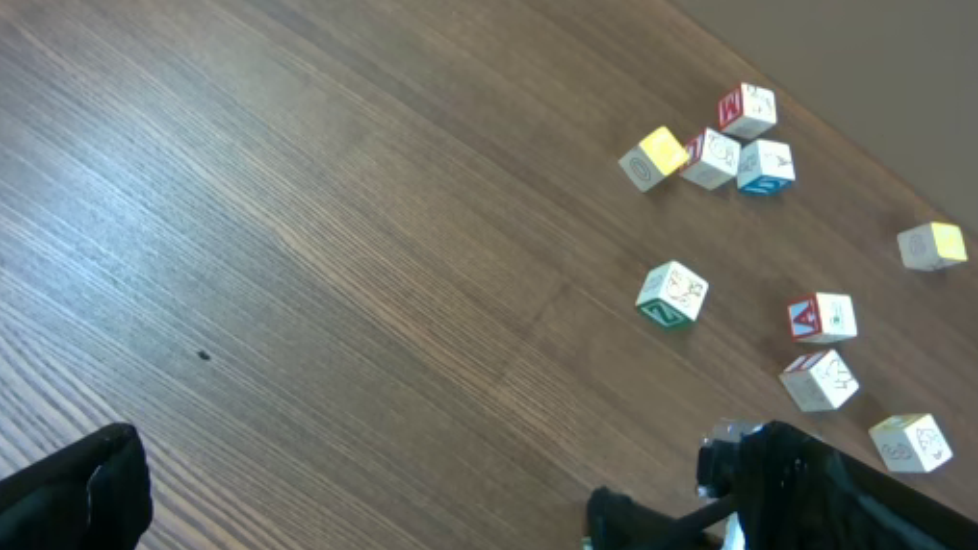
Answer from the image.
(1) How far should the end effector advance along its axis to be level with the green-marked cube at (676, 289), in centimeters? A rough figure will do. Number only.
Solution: 28
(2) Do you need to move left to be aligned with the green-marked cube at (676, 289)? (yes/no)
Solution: No
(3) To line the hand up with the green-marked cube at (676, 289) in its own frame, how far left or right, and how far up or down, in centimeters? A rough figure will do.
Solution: 14 to the right, then 14 down
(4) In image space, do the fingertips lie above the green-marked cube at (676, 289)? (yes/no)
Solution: No
